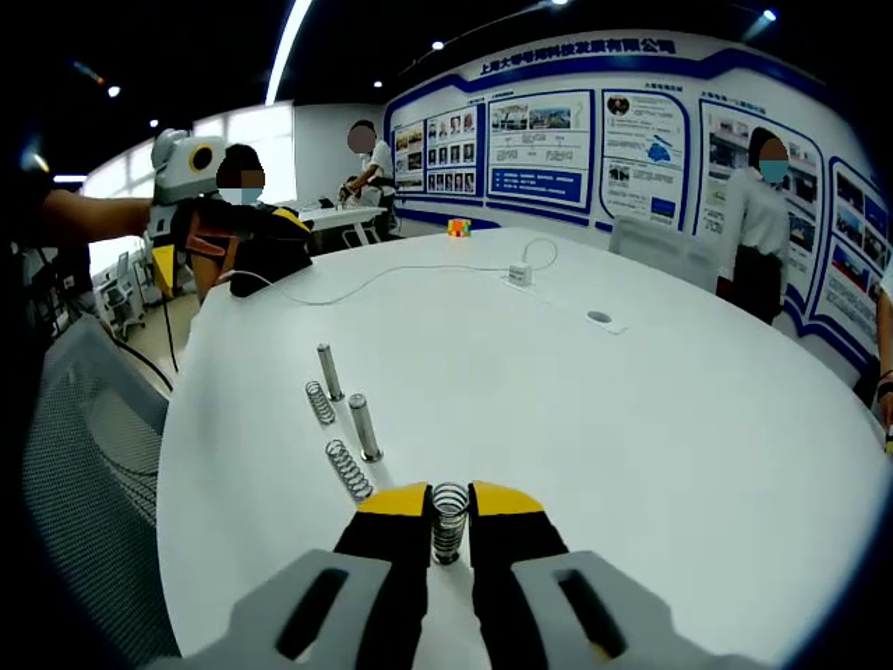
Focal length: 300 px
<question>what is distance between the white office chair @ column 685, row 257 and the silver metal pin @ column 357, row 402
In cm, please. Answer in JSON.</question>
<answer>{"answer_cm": 104.7}</answer>
